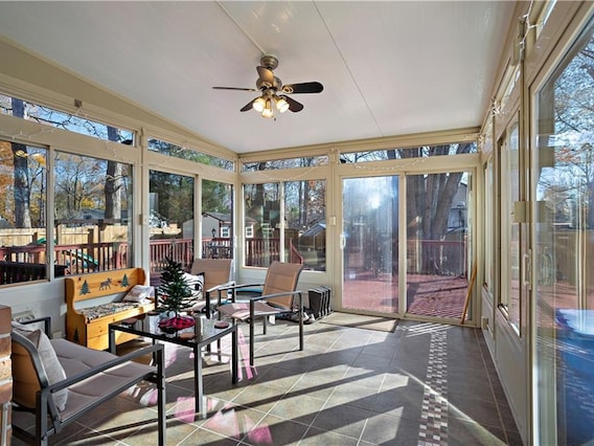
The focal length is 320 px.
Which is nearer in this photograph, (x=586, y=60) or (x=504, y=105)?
(x=586, y=60)

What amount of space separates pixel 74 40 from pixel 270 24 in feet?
5.94

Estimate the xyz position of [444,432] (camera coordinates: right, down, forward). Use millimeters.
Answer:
(961, 1363, 2116)

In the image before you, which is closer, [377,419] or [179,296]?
[377,419]

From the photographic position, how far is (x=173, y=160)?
4.62 metres

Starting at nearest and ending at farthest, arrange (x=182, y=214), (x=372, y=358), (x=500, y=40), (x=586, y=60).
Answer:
1. (x=586, y=60)
2. (x=500, y=40)
3. (x=372, y=358)
4. (x=182, y=214)

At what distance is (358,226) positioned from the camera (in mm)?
5122

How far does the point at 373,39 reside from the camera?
261cm

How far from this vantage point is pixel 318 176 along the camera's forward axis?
530 centimetres

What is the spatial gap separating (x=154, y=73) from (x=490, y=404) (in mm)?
4238

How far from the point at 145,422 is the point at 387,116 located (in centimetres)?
396

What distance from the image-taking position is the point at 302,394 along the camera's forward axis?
8.44ft

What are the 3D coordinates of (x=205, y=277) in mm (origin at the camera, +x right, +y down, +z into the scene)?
(-1253, 749, 4390)

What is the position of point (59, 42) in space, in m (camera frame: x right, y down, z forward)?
(-2.15, -1.63, 2.87)

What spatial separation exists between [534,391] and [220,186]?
4.92 m

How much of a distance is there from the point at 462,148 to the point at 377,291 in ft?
7.84

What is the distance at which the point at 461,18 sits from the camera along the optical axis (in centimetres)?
233

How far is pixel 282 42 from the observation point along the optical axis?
2713mm

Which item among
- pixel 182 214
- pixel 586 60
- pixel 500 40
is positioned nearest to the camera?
pixel 586 60

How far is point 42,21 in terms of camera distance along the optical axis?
263cm

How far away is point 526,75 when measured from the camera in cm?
192

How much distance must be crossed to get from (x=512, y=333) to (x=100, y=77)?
177 inches

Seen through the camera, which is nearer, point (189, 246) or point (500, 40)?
point (500, 40)
